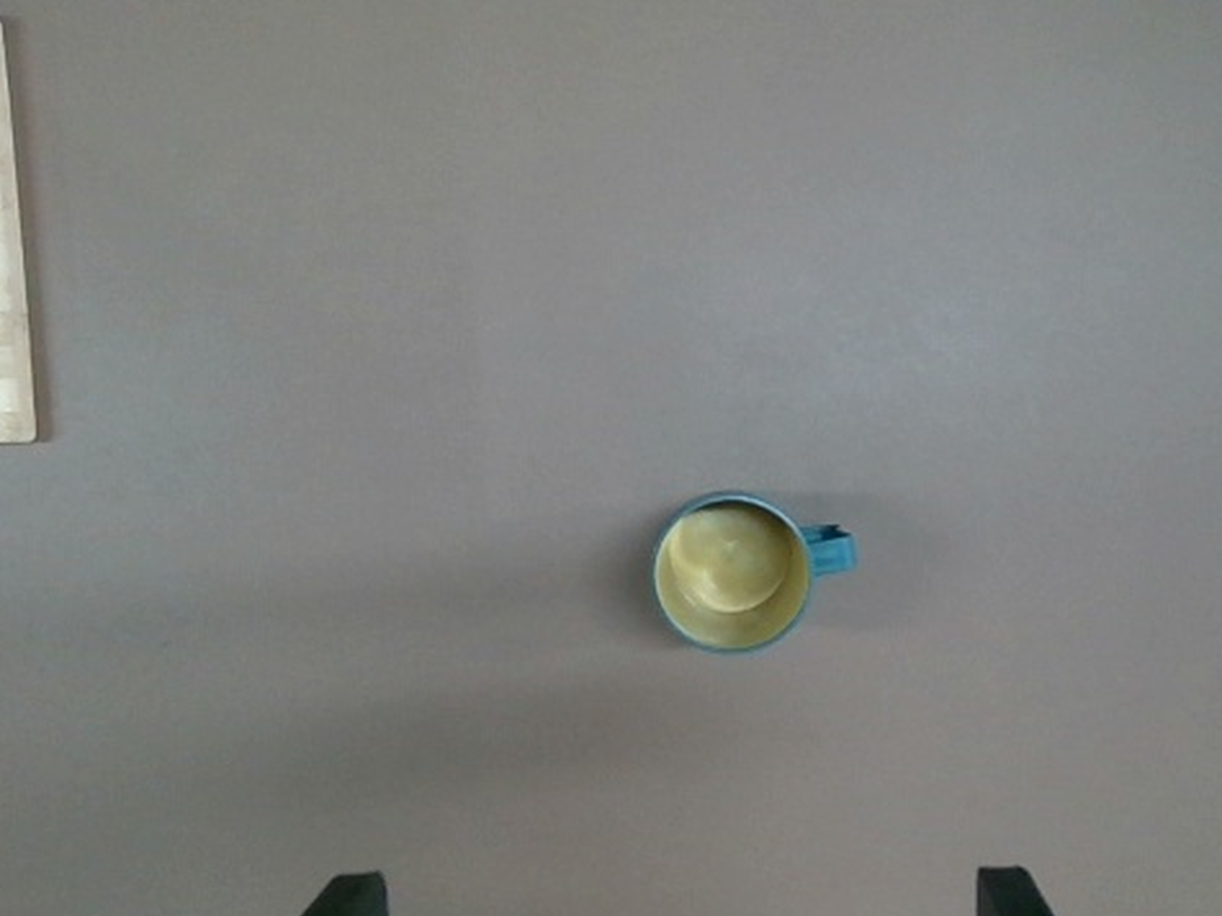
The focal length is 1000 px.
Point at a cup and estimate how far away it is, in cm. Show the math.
Position in the image: (734, 567)
Endpoints: (685, 505), (798, 618)
Span in pixels = √((798 − 685)² + (618 − 505)²) = 160 px
Physical span ≈ 9.3 cm
Depth = focal length × physical span / span in pixels = 1000 × 9.3 / 160 = 58.1 cm
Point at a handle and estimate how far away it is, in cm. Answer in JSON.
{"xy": [832, 549], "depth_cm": 55.3}
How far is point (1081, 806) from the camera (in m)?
0.62
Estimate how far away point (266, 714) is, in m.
0.60
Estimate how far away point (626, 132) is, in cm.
57.8
